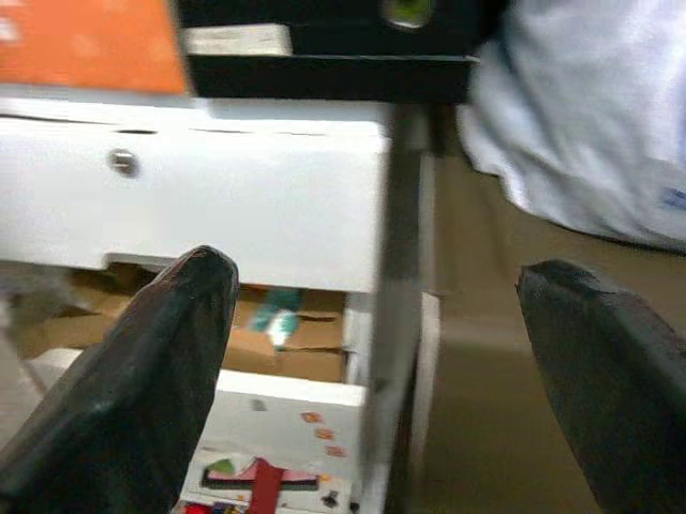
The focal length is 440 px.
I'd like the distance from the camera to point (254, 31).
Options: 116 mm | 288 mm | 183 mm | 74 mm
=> 288 mm
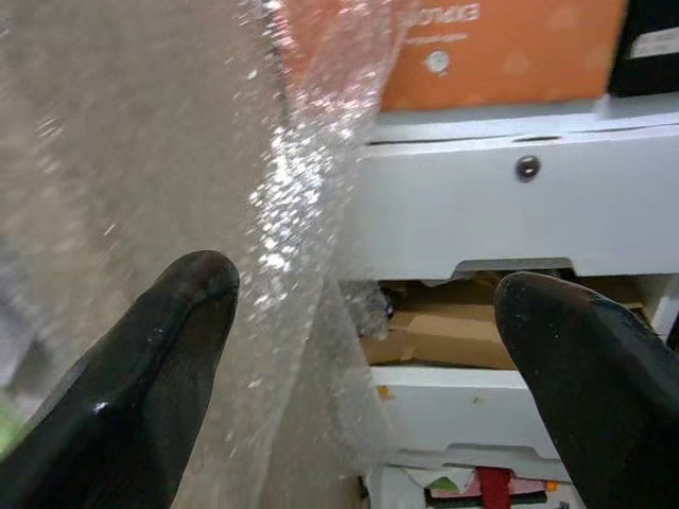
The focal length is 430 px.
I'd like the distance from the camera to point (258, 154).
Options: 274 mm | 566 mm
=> 274 mm
